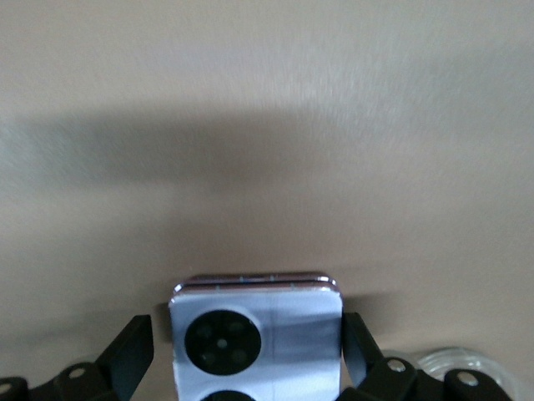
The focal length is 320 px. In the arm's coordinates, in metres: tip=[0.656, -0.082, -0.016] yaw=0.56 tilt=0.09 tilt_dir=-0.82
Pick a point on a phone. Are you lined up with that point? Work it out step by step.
Phone: pixel (257, 330)
Where the gripper would land: (247, 319)
Gap right in the image ≈ 0.005 m
Gap up in the image ≈ 0.008 m, ignoring height (the point only appears below the landing spot because of the viewpoint)
Image right, in the arm's axes = (cos(yaw), sin(yaw)) = (cos(0.56), sin(0.56)) = (0.847, 0.531)
Image up, in the arm's axes = (-sin(yaw), cos(yaw)) = (-0.531, 0.847)
Move = gap right × image right + gap up × image up = 0.005 × (0.847, 0.531) + 0.008 × (-0.531, 0.847) = (0.000, 0.009) m
New position = tip + move = (0.656, -0.082) + (0.000, 0.009) = (0.656, -0.073) m
Length of the move = √(0.000² + 0.009²) = 0.009 m
Lined up (within 0.02 m)? 0.009 < 0.02, so yes
